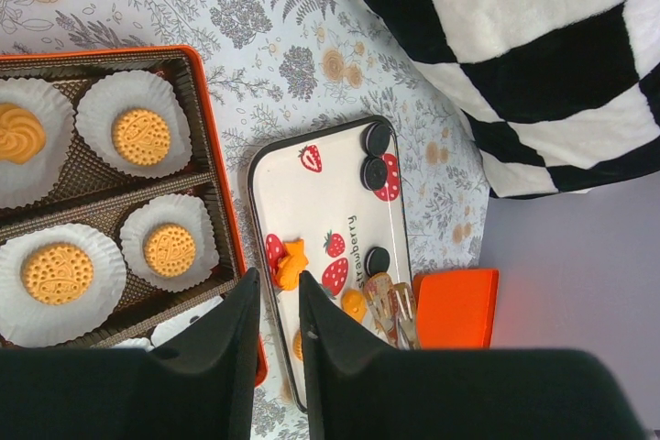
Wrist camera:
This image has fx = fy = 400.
<question>Cropping slivers off the image's upper edge, which object is lost sooner, the round golden cookie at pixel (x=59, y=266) or the white paper cup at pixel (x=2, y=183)?</question>
<answer>the white paper cup</answer>
<question>A caption banner slides in from one edge of the photo. From which edge, top or bottom, must it come to cover the round golden cookie before the white paper cup?</question>
<answer>bottom</answer>
<question>Suppose the photo fades out column by column, beginning on the right. Is the round golden cookie gone before the middle of the picture?</question>
<answer>no</answer>
